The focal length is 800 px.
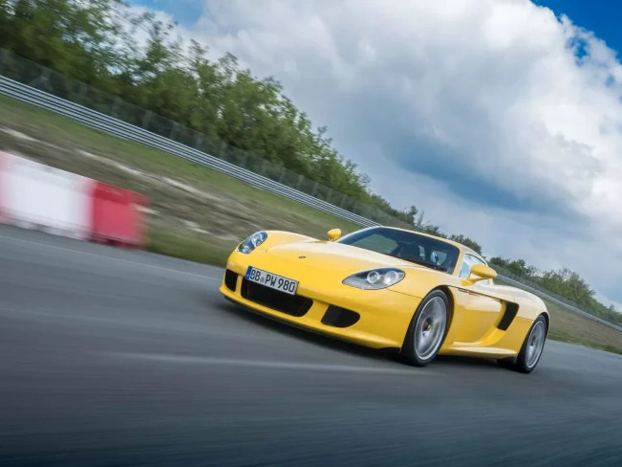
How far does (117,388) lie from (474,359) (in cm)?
587

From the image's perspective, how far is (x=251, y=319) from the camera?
6360 mm

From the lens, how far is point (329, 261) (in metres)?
6.14

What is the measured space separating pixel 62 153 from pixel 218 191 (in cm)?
771

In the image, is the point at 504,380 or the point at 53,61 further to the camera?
the point at 53,61

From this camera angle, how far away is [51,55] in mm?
44213

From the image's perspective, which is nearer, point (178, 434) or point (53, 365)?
point (178, 434)

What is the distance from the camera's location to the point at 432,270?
642cm

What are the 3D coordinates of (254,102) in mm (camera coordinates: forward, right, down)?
(61289, -4320, -9997)

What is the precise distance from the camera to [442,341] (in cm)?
646

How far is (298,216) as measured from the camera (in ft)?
100

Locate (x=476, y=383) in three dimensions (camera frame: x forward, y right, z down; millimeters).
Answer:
(6498, 1344, 1216)

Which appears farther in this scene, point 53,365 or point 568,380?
point 568,380

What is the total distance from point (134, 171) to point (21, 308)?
17.0 metres

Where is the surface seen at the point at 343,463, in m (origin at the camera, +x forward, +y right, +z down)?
(3.06, 0.12, 0.88)

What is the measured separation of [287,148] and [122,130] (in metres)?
32.3

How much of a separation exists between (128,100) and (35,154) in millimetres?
33937

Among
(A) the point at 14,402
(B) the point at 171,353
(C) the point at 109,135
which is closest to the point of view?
(A) the point at 14,402

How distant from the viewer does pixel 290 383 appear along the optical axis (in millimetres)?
4399

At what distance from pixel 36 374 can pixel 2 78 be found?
2553 cm

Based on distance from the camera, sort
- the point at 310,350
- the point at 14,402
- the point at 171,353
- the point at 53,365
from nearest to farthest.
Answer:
the point at 14,402, the point at 53,365, the point at 171,353, the point at 310,350

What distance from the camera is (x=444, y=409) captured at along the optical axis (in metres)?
4.92

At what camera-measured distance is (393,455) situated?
11.1ft
